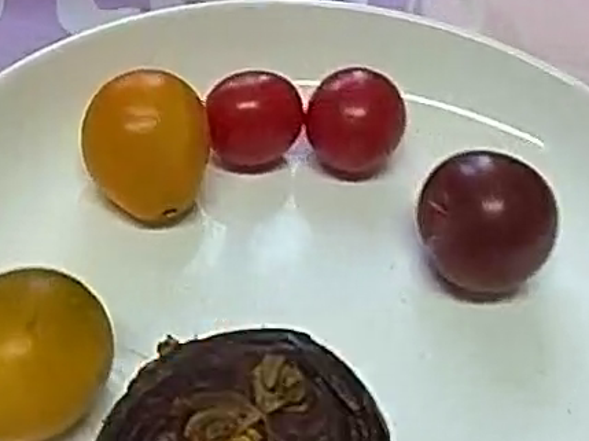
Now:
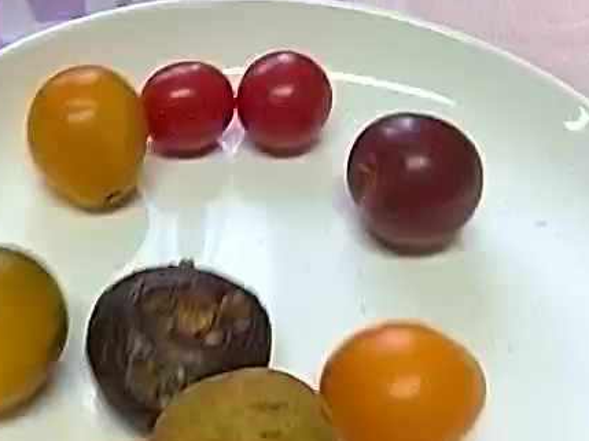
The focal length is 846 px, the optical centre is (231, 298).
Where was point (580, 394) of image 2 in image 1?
out of view
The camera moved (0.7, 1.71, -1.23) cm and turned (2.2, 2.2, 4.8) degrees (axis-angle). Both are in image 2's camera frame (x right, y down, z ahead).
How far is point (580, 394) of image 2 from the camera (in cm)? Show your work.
Same point in image 1: out of view, so can't triangulate
Depth ≈ 21.8 cm
